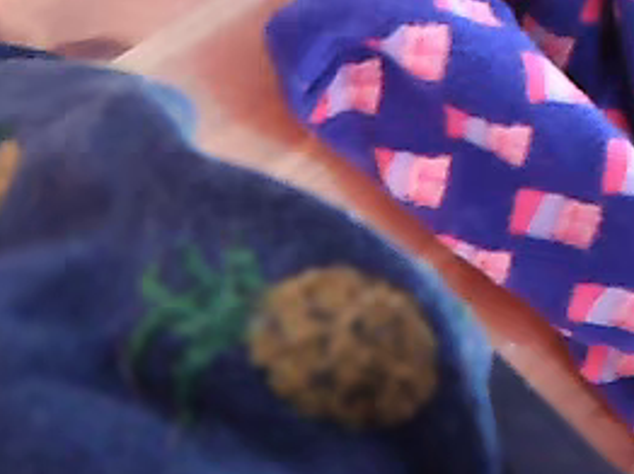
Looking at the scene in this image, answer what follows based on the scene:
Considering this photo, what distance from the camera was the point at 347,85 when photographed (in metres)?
0.27

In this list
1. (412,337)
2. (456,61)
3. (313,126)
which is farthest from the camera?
(313,126)

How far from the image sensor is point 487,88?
0.835 ft

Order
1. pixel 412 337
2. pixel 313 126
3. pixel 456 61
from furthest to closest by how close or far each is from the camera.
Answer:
1. pixel 313 126
2. pixel 456 61
3. pixel 412 337

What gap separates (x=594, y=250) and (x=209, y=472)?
0.20 m

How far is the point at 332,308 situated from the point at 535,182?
0.19m

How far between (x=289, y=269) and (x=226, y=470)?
18mm

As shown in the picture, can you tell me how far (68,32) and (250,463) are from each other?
0.22m

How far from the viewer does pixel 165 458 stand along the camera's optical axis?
3.39 inches

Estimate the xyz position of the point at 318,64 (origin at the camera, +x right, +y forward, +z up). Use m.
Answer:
(0.000, 0.259, 0.041)

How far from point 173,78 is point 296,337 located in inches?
8.27

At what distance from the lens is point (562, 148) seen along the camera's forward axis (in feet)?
0.85

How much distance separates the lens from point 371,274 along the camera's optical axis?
9.3cm

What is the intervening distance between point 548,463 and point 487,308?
0.22 metres

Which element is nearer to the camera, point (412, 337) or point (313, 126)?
point (412, 337)

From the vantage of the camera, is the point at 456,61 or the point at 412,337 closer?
the point at 412,337

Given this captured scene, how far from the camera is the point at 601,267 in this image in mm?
275

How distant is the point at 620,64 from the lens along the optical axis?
30.0 cm

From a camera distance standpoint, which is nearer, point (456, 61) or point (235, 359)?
point (235, 359)

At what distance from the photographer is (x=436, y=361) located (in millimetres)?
90

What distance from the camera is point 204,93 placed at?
0.962 ft

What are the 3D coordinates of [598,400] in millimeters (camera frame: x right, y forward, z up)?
(84, 328, -49)

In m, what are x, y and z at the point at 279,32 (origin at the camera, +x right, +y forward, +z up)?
(-0.009, 0.256, 0.048)
